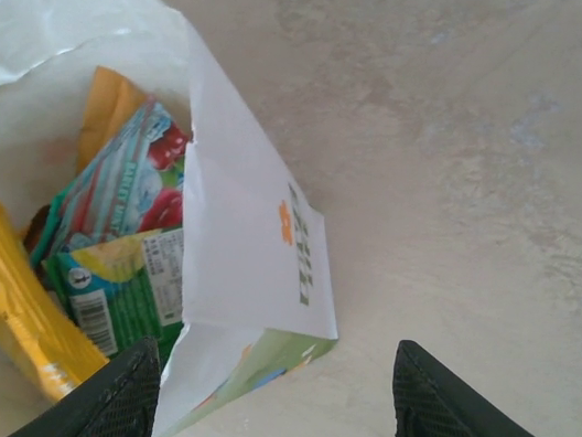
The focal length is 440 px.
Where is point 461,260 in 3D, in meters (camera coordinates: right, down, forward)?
(0.141, 0.035, 0.364)

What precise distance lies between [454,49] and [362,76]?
9.0cm

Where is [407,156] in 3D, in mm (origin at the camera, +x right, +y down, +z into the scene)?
(105, -56, 395)

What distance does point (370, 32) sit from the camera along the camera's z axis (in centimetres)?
43.4

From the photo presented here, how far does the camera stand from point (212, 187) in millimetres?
144

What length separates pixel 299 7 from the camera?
0.456 m

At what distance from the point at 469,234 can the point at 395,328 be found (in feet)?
0.328

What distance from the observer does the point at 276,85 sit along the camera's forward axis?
43.6 centimetres

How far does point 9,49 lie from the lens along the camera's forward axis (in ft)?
0.699

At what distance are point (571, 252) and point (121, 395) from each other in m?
0.377

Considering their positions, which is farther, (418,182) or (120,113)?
(418,182)

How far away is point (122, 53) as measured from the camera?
0.240 m

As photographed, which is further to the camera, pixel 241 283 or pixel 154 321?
pixel 154 321

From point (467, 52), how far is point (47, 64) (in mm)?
357

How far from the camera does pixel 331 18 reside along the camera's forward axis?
1.465 feet

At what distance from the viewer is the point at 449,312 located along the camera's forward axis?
355mm

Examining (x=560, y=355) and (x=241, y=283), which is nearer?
(x=241, y=283)
